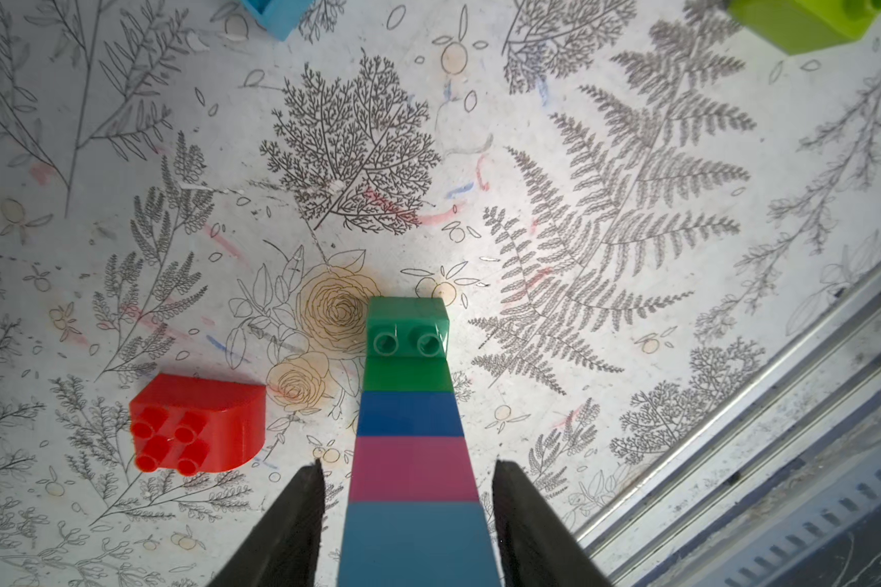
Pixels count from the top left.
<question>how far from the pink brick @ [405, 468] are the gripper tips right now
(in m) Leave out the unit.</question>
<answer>0.006</answer>
